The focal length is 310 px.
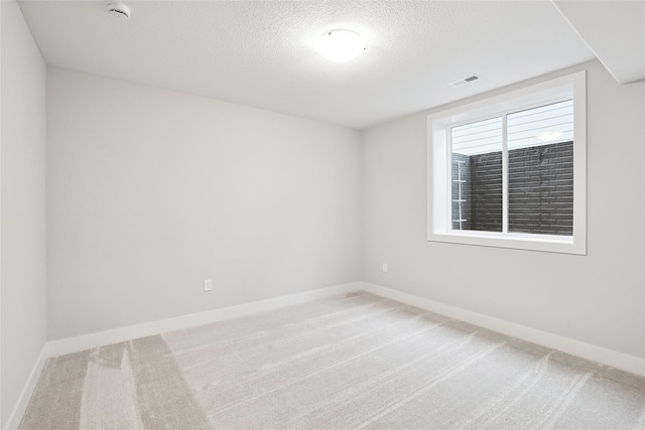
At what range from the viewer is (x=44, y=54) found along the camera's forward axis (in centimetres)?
243

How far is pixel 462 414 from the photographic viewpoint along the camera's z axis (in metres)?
1.86

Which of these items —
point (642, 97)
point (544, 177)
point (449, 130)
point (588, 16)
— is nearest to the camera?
point (588, 16)

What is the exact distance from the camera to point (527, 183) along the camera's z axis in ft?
10.3

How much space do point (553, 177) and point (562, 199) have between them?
0.75 feet

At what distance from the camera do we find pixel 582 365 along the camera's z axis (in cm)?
244

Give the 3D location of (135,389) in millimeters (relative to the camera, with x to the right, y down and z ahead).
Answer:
(-1281, 1195, 2115)

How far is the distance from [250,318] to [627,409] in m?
3.14

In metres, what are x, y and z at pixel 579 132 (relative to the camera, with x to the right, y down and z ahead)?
(2.16, -0.69, 2.58)

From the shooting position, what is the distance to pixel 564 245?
2.67m

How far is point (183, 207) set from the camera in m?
3.26

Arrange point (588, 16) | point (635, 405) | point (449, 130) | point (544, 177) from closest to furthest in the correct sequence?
1. point (588, 16)
2. point (635, 405)
3. point (544, 177)
4. point (449, 130)

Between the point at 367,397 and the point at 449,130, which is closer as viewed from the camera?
the point at 367,397

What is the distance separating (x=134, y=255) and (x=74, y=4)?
2037mm

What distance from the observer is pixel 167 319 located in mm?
3158

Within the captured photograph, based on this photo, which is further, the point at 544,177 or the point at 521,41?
the point at 544,177

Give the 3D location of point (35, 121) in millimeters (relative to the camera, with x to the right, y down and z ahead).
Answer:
(-2127, -695, 2289)

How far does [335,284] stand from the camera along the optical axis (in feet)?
14.8

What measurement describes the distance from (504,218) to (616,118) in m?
1.25

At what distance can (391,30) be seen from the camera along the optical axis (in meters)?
2.11

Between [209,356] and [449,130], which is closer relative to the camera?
[209,356]

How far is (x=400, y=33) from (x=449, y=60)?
63 cm

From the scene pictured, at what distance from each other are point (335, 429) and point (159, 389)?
1.25 m
